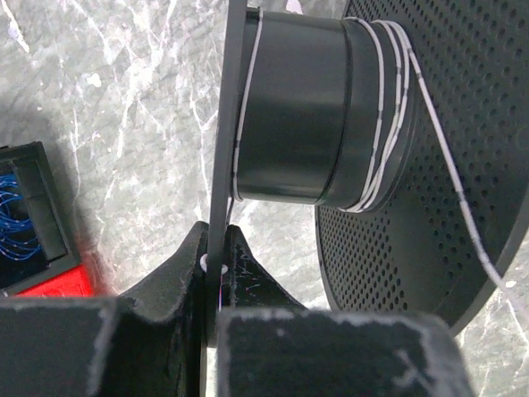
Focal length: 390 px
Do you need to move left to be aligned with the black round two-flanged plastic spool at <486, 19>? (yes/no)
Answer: no
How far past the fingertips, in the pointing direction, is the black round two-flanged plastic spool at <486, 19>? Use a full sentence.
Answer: To be level with the black round two-flanged plastic spool at <486, 19>, the gripper must still advance 1.8 cm.
